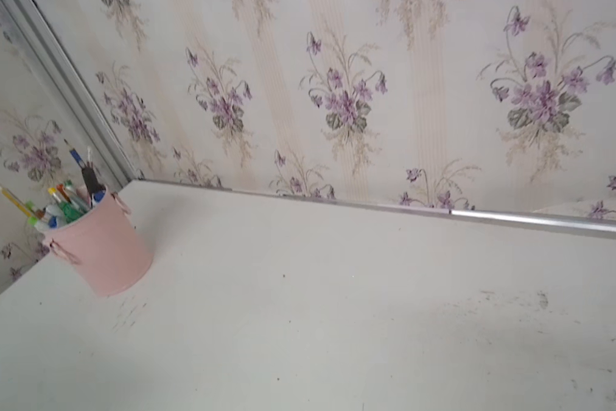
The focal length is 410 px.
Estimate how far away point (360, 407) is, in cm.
36.7
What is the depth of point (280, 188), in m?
0.713
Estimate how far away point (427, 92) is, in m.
0.512
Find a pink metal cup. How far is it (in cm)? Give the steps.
Pixel: (100, 245)
Endpoints: (82, 217), (126, 288)
Apparent size = sqrt((126 - 82)**2 + (288 - 217)**2) = 84 px
Actual size ~ 10.8 cm
Depth = focal length * actual size / apparent size = 410 * 10.8 / 84 = 52.7 cm
